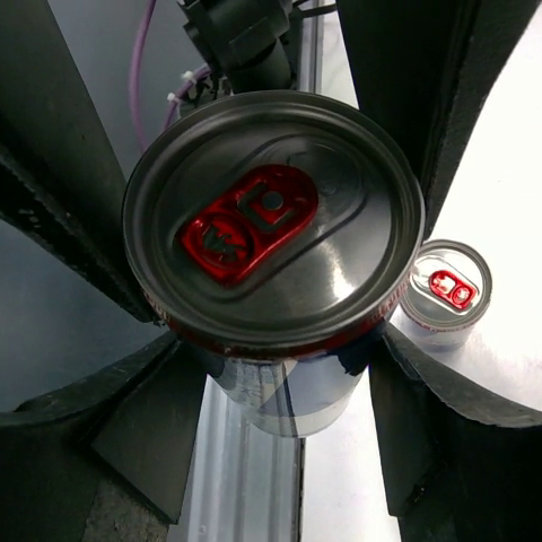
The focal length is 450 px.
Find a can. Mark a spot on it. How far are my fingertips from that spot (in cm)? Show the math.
Where the fingertips would meet: at (287, 323), depth ≈ 14.9 cm
Can: at (273, 215), depth ≈ 7.5 cm
Forward = object depth − fingertip depth = 7.5 − 14.9 = -7.4 cm
Right of the fingertips ≈ 0.0 cm
Down from the fingertips ≈ -2.7 cm
Distance = √(forward² + right² + down²) = √((-7.4)² + 0.0² + (-2.7)²) = 7.9 cm
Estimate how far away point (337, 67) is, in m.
0.464
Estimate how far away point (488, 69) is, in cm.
6.2
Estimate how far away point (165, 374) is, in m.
0.100
